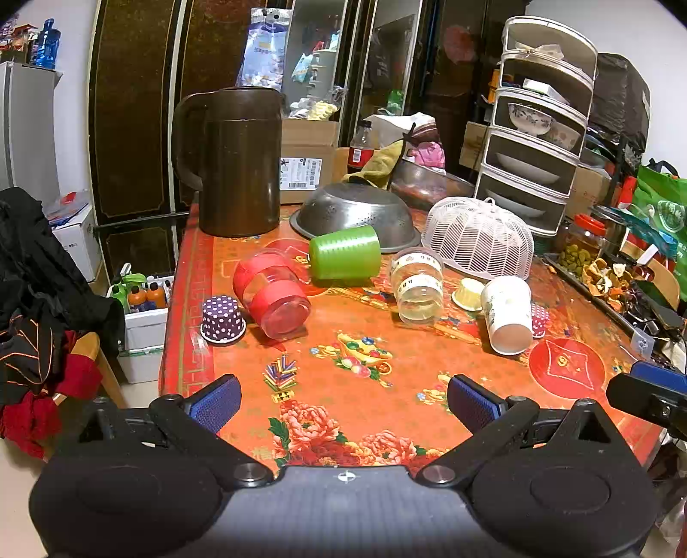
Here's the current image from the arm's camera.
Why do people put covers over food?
Covers help keep flies and dust off the food.
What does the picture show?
A black gripper faces a cluttered table with a bright orange floral covering, holding cups, a dark jug, an upturned metal bowl and a white basket-like cover.
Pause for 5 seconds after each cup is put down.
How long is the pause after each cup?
5 seconds
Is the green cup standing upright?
No, the green cup is lying on its side.
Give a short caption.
Gripper facing a cluttered orange table
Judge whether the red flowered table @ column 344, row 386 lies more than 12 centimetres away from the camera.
Yes.
